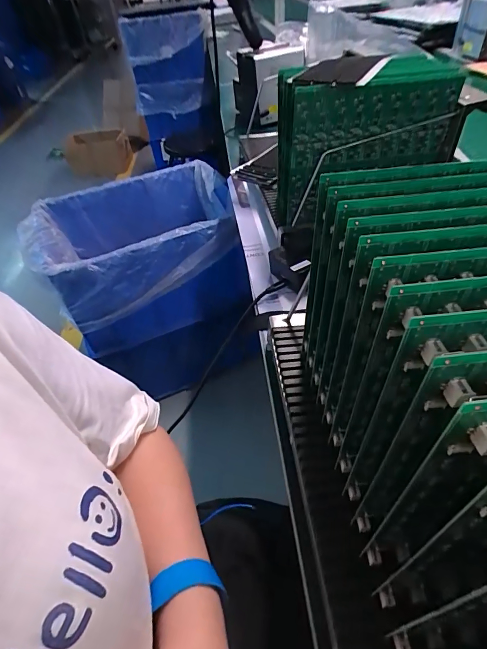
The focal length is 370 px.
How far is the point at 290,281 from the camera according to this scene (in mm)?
479

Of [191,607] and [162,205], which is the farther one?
[162,205]

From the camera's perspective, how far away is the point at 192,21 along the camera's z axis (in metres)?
1.879

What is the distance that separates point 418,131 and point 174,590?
0.532 metres

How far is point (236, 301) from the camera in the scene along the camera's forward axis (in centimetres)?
105.2

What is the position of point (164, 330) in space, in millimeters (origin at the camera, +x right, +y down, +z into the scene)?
(-228, 18, 1076)

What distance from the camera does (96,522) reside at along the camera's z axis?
0.669 ft

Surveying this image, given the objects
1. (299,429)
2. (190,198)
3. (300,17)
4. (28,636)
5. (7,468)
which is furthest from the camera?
(300,17)

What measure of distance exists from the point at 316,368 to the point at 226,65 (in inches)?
67.87

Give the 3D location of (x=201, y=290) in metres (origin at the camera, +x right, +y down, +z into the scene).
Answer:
(-0.116, -0.095, 1.032)

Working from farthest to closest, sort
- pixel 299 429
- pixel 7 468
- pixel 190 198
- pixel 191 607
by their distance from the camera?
pixel 190 198 → pixel 299 429 → pixel 191 607 → pixel 7 468

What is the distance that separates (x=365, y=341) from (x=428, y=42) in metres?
1.604

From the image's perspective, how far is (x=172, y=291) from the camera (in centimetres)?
100.1

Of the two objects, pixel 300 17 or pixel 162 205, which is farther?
pixel 300 17

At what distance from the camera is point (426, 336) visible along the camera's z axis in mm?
150

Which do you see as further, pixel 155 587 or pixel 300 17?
pixel 300 17

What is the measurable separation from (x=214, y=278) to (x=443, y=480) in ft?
2.940

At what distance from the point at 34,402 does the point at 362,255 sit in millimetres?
196

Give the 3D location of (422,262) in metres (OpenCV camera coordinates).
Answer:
(0.085, -0.029, 0.175)

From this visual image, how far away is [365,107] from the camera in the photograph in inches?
16.96

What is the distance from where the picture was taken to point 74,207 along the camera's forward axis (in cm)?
111.7

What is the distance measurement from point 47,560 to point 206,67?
7.939 ft

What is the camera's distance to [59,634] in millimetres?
165
